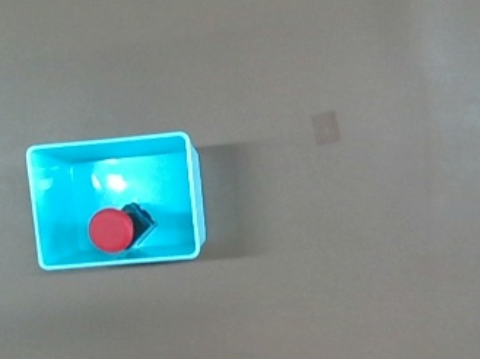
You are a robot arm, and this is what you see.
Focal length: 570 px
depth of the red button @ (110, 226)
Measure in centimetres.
About 48.2 centimetres from the camera.
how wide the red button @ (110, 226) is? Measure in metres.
Maybe 0.038 metres.
